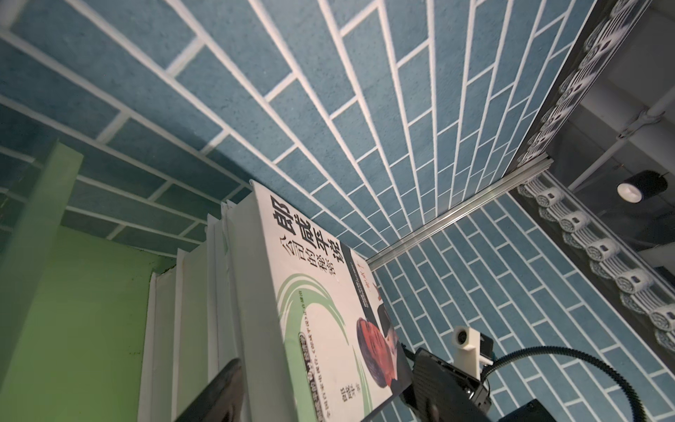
measured fingertip distance to the portrait book at [314, 321]: 82 mm.
